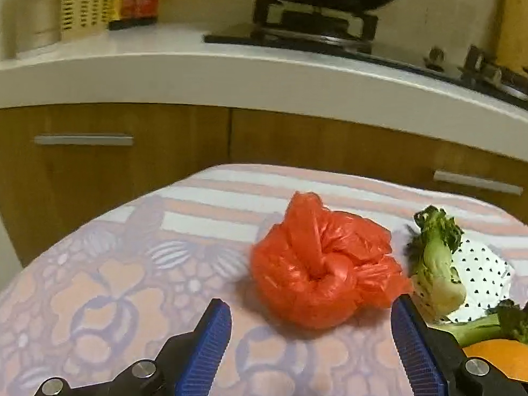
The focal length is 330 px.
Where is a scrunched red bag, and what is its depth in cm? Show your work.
Location: (322, 264)
Edge pixels: (296, 192), (347, 319)
Size in the image = sqrt((347 - 296)^2 + (319 - 192)^2) = 137 px
True size: about 7.7 cm
Distance = focal length * true size / size in the image = 330 * 7.7 / 137 = 18.5 cm
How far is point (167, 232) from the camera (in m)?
0.221
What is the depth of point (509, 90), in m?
0.517
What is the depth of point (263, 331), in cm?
17.7
